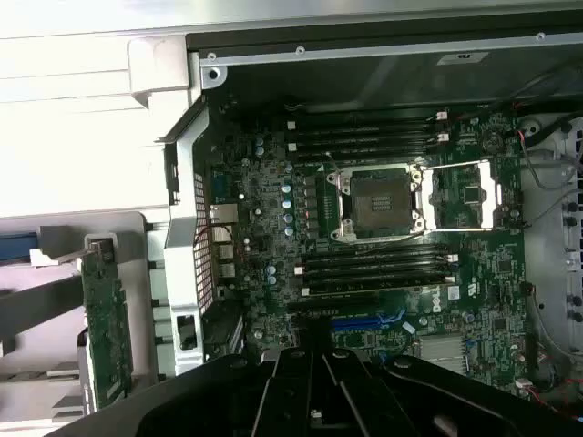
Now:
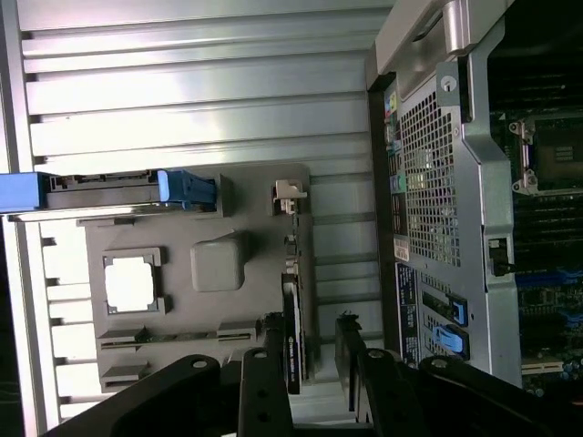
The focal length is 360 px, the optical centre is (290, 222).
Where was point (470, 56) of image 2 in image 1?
[177, 143]
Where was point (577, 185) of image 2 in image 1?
[396, 233]
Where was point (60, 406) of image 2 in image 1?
out of view
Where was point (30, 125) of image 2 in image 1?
out of view
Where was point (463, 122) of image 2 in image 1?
[171, 205]
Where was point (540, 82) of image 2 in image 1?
[357, 135]
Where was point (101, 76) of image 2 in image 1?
out of view
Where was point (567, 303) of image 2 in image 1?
[388, 346]
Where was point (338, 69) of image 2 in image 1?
hidden
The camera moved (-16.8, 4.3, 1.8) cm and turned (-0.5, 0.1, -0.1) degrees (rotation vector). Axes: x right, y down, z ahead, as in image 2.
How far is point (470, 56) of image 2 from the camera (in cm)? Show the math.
Same point in image 1: (177, 143)
Lens distortion: small
With the camera's turn undone = (177, 143) rotated by (0.5, -0.1, 0.1) degrees = (176, 139)
Disparity in x = 176 − 470 = -294 px
Pixels from centre = 176 − 290 = -114 px
Depth = (focal length × move right − pixels from centre × move ahead) / disparity = (360 × (-16.8) − (-114) × 1.8) / (-294) = (-6048 − (-205.2)) / (-294) = -5842.8 / (-294) = 19.9 cm
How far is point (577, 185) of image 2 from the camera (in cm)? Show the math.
Same point in image 1: (396, 233)
Lens distortion: small
With the camera's turn undone = (396, 233) rotated by (0.5, -0.1, 0.1) degrees = (395, 230)
Disparity in x = 395 − 577 = -182 px
Pixels from centre = 395 − 290 = 105 px
Depth = (focal length × move right − pixels from centre × move ahead) / disparity = (360 × (-16.8) − 105 × 1.8) / (-182) = (-6048 − 189) / (-182) = -6237 / (-182) = 34.3 cm
